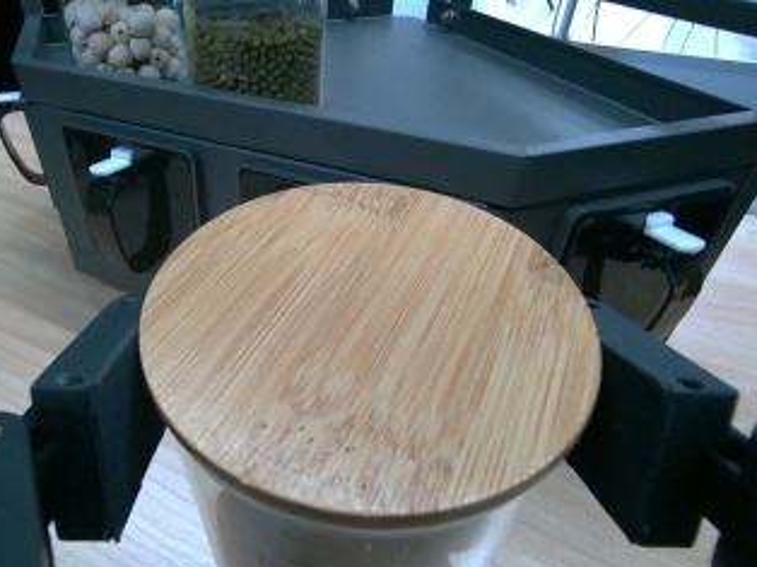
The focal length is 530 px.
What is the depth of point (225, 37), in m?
0.222
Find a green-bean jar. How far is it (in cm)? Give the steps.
Location: (256, 39)
Opposite edges: (191, 51), (321, 51)
Apparent size = 321 - 191 = 130 px
Physical size ≈ 5.9 cm
Distance = focal length · physical size / apparent size = 530 · 5.9 / 130 = 24.1 cm
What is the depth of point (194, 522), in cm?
23.4
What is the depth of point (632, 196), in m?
0.205
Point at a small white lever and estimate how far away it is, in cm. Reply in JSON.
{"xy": [664, 232], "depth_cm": 20.4}
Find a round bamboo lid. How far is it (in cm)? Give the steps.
Location: (372, 355)
Opposite edges: (143, 354), (599, 354)
Apparent size = 599 - 143 = 456 px
Physical size ≈ 5.4 cm
Distance = focal length · physical size / apparent size = 530 · 5.4 / 456 = 6.3 cm
